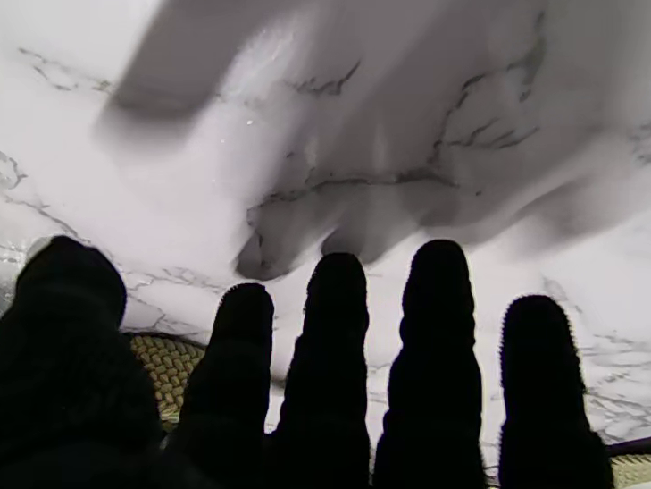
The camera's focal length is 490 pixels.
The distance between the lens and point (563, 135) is 12.1 centimeters.
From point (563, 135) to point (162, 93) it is 10.0 centimeters.
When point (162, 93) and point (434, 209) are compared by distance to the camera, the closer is point (162, 93).
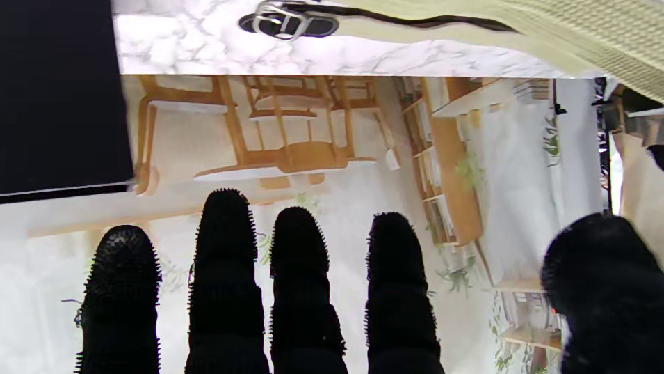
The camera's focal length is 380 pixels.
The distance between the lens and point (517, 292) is 114.7 centimeters.
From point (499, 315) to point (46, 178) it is 114.3 centimeters.
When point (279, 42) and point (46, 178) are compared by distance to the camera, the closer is point (46, 178).
